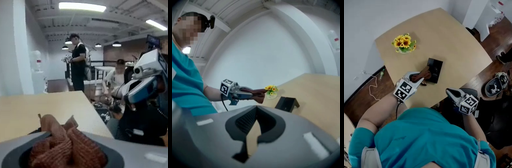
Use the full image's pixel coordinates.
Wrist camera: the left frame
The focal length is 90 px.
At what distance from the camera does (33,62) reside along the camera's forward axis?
151.0 cm

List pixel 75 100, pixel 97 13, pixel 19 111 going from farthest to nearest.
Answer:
pixel 97 13 → pixel 75 100 → pixel 19 111

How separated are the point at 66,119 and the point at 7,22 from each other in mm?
1306

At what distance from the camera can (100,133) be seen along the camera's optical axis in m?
0.372

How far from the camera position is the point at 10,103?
52.8cm

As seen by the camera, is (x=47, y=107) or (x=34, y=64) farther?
(x=34, y=64)

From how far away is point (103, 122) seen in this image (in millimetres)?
443

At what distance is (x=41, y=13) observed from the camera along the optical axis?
88.50 inches

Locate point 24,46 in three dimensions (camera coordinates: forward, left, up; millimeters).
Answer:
(1070, 874, 593)

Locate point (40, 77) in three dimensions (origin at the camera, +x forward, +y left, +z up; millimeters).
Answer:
(1549, 841, 135)

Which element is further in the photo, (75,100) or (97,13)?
(97,13)

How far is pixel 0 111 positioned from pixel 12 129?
245 mm

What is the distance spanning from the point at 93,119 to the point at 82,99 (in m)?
0.248

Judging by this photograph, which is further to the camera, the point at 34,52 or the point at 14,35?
the point at 34,52

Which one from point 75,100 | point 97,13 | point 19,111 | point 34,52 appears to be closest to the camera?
point 19,111

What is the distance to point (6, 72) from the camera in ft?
2.733

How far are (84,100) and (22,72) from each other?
949mm

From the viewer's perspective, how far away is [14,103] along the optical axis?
1.787ft

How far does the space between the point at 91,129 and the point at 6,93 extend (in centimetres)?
119.4

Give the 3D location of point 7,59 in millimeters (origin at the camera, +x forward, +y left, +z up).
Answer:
(805, 936, 341)

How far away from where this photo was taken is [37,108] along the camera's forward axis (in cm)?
52.3

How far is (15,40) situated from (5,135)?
43.25 inches

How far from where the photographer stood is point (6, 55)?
792 millimetres
